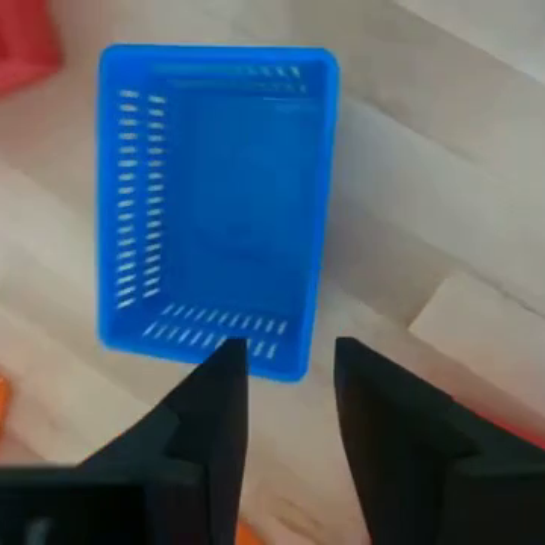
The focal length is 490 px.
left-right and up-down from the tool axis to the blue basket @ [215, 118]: left by 1.2 in, then up by 1.6 in
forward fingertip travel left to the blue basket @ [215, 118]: 7.7 in
